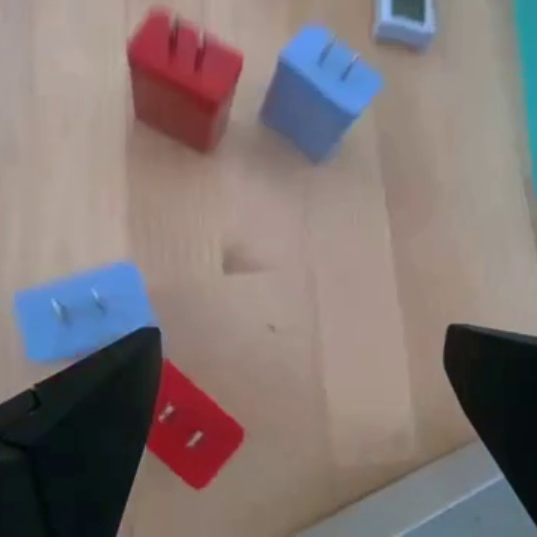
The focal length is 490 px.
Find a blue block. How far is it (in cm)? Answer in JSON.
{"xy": [322, 90], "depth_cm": 22.0}
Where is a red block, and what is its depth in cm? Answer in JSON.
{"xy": [184, 72], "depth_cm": 20.6}
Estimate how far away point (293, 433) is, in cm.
23.7
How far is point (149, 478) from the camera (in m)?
0.220
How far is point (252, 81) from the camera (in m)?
0.275
